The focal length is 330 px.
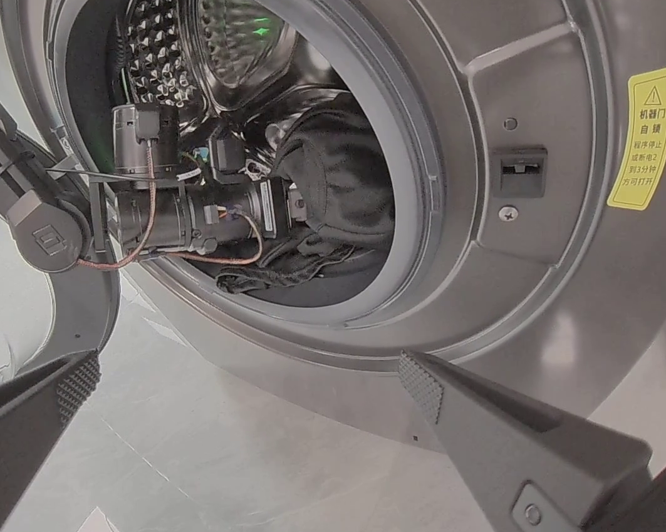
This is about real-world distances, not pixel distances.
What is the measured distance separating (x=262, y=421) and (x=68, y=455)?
18.05 inches

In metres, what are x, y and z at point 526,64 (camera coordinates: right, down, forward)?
(0.070, -0.062, 0.093)

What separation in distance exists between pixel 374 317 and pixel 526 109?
178 millimetres

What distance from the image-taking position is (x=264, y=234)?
0.274 m

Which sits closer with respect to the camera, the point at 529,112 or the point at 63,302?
the point at 529,112

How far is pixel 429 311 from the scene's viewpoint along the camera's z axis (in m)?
0.220

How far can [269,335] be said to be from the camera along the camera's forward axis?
369mm

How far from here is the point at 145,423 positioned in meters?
0.581

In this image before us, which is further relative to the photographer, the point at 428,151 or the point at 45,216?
the point at 45,216

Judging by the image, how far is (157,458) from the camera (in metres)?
0.527

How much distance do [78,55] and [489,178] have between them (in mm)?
280

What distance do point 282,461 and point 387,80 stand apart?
0.559m

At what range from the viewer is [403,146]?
0.431ft

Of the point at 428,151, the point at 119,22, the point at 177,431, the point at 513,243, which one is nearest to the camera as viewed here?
the point at 428,151

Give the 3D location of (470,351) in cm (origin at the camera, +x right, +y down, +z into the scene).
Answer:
(9.6, 6.1, 23.0)

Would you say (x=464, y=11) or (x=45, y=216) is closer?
(x=464, y=11)

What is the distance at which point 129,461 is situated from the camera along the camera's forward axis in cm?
52.4

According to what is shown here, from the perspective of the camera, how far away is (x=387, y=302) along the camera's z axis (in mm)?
231

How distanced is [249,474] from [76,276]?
1.350 feet

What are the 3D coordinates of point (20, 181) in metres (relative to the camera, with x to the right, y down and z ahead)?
(-0.203, -0.047, 0.145)

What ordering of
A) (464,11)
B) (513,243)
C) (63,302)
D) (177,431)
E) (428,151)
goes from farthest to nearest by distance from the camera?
(177,431)
(63,302)
(513,243)
(428,151)
(464,11)

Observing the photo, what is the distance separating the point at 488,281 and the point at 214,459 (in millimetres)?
548

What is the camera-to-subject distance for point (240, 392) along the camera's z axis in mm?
605
